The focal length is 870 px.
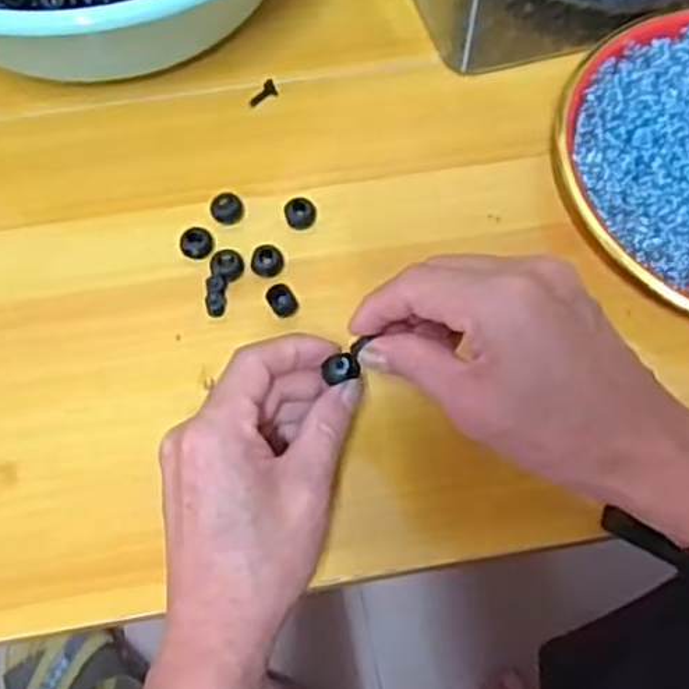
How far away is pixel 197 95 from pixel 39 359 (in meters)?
0.193

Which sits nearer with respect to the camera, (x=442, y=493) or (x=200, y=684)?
(x=200, y=684)

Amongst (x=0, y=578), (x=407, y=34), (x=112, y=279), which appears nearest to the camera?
(x=0, y=578)

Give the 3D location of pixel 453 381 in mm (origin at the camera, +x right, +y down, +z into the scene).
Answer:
(42, 14, 344)

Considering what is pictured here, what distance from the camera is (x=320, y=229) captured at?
18.93 inches

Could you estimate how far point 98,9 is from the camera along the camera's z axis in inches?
19.15

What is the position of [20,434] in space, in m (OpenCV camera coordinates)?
(-0.160, 0.044, 0.426)

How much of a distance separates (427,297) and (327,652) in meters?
0.588

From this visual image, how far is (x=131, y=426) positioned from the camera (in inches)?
17.08

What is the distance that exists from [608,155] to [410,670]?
55.5 cm

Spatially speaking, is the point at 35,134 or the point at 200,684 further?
the point at 35,134

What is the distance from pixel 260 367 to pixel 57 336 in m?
0.134

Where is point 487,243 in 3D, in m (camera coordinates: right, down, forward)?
(0.079, -0.057, 0.482)

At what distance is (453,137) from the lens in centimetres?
54.0

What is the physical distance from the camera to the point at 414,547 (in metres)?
0.420

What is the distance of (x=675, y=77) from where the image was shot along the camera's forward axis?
481 millimetres

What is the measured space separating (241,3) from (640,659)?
0.497 metres

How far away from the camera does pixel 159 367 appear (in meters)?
0.446

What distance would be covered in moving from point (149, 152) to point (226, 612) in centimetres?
28.5

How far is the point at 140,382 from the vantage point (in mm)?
441

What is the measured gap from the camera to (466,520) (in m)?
0.422

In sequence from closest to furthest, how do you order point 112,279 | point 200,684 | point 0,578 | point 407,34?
point 200,684, point 0,578, point 112,279, point 407,34
